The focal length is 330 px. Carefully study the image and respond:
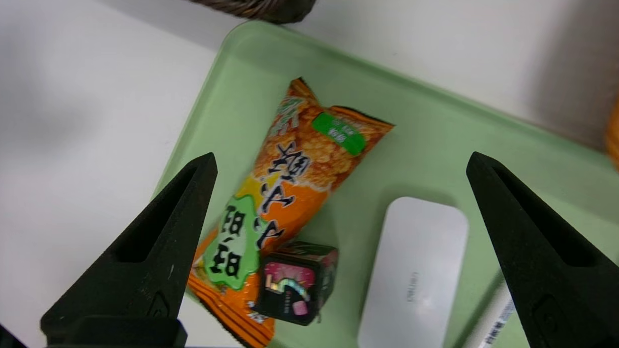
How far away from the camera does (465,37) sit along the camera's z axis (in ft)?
0.909

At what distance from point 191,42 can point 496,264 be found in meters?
0.356

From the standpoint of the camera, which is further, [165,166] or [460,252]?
[165,166]

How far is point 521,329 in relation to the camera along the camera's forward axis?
24.7 centimetres

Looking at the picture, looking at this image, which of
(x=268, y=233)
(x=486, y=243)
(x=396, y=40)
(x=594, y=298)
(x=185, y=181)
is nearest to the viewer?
(x=594, y=298)

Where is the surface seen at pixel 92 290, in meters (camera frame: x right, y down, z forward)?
(-0.042, 0.023, 0.063)

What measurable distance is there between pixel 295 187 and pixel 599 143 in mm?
233

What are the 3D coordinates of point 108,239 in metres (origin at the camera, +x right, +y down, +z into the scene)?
(-0.218, 0.071, 0.353)

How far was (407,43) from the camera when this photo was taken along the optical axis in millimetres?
288

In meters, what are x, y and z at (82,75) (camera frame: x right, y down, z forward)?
(-0.262, -0.115, 0.378)

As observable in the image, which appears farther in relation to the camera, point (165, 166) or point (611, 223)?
point (165, 166)

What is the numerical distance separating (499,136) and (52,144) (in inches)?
18.58

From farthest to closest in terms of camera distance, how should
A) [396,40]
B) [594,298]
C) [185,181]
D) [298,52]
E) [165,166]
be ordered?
[165,166] > [298,52] > [396,40] > [185,181] > [594,298]

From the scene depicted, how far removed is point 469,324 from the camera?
0.257 meters

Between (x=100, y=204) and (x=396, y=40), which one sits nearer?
(x=396, y=40)

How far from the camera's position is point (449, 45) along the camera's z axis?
0.918ft

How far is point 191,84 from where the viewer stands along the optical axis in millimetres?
341

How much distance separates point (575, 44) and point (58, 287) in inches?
21.87

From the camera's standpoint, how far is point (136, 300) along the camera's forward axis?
0.063m

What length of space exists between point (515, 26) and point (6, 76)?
566 millimetres

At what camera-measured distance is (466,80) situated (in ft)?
0.895

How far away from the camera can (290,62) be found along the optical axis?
0.313 m

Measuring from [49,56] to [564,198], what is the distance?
554 millimetres
